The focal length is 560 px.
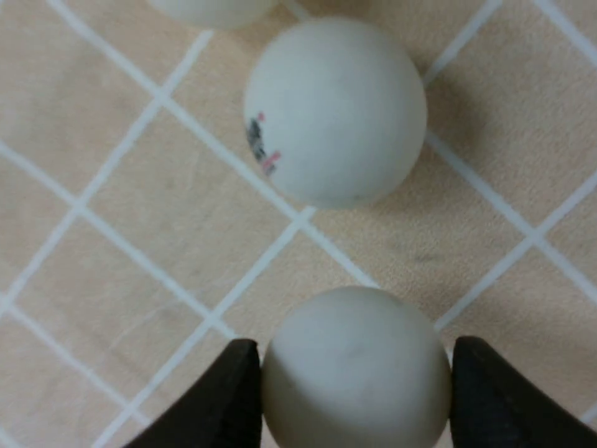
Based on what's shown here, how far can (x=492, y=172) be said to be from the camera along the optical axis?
14.1 cm

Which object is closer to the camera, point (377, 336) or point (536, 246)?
point (377, 336)

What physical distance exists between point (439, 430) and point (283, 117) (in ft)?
0.219

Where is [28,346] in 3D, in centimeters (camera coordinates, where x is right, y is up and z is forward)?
(-8.1, -3.7, 17.6)

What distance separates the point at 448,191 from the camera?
144 mm

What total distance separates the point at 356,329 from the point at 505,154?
6.6cm

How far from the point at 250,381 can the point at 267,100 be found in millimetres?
54

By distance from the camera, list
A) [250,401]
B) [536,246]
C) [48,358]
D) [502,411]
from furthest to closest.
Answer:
[48,358] → [536,246] → [250,401] → [502,411]

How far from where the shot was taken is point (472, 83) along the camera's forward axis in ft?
0.448

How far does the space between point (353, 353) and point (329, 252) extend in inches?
2.15

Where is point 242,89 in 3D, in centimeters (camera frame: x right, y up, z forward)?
(-1.4, 3.4, 14.6)

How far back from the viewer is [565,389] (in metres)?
0.151

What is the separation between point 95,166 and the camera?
0.158 metres

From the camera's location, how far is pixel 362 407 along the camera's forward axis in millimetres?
97

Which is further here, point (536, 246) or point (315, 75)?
point (536, 246)

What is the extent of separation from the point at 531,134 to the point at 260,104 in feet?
0.227

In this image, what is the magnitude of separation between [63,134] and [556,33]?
0.420ft

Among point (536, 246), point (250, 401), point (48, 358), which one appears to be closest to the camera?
point (250, 401)

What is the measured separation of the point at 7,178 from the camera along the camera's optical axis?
6.43 inches

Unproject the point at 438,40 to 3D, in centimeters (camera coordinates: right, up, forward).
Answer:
(3.4, 4.4, 13.5)

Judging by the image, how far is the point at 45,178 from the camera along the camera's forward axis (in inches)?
6.35

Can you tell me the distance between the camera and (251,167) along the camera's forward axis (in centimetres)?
15.1

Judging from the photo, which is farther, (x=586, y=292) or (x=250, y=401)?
(x=586, y=292)
